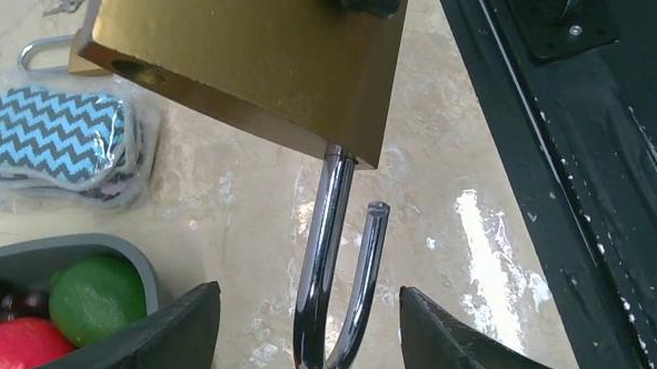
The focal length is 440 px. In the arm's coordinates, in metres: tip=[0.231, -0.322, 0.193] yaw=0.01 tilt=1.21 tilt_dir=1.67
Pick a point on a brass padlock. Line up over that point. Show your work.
Brass padlock: at (248, 40)
Going straight down, the gripper lands at: (373, 346)
Offset right in the picture ~ 0.012 m, ignoring height (the point only appears left of the landing spot because of the viewpoint)
Offset up in the picture ~ 0.028 m
Picture right, in the arm's axes = (cos(yaw), sin(yaw)) = (cos(0.01), sin(0.01)) = (1.000, 0.010)
Picture up, in the arm's axes = (-sin(yaw), cos(yaw)) = (-0.010, 1.000)
Move = offset right * picture right + offset up * picture up = 0.012 * (1.000, 0.010) + 0.028 * (-0.010, 1.000) = (0.012, 0.028) m
Target = tip + move = (0.231, -0.322) + (0.012, 0.028) = (0.243, -0.294) m
Length of the move = sqrt(0.012**2 + 0.028**2) = 0.030 m
Lined up before moving (within 0.02 m)? 0.030 >= 0.02, so no
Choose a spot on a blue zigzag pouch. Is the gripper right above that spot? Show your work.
Blue zigzag pouch: at (40, 137)
Going straight down, the gripper lands at: (373, 346)
Offset right in the picture ~ -0.259 m
Offset up in the picture ~ 0.165 m
Picture right, in the arm's axes = (cos(yaw), sin(yaw)) = (cos(0.01), sin(0.01)) = (1.000, 0.010)
Picture up, in the arm's axes = (-sin(yaw), cos(yaw)) = (-0.010, 1.000)
Move = offset right * picture right + offset up * picture up = -0.259 * (1.000, 0.010) + 0.165 * (-0.010, 1.000) = (-0.261, 0.162) m
Target = tip + move = (0.231, -0.322) + (-0.261, 0.162) = (-0.030, -0.160) m
Length of the move = sqrt((-0.261)**2 + 0.162**2) = 0.307 m
Lined up (within 0.02 m)? 0.307 >= 0.02, so no
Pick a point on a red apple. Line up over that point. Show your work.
Red apple: at (16, 346)
Going straight down, the gripper lands at: (373, 346)
Offset right in the picture ~ -0.227 m
Offset up in the picture ~ -0.003 m
Picture right, in the arm's axes = (cos(yaw), sin(yaw)) = (cos(0.01), sin(0.01)) = (1.000, 0.010)
Picture up, in the arm's axes = (-sin(yaw), cos(yaw)) = (-0.010, 1.000)
Move = offset right * picture right + offset up * picture up = -0.227 * (1.000, 0.010) + (-0.003) * (-0.010, 1.000) = (-0.227, -0.005) m
Target = tip + move = (0.231, -0.322) + (-0.227, -0.005) = (0.004, -0.327) m
Length of the move = sqrt((-0.227)**2 + (-0.005)**2) = 0.227 m
Lined up before moving (within 0.02 m)? 0.227 >= 0.02, so no
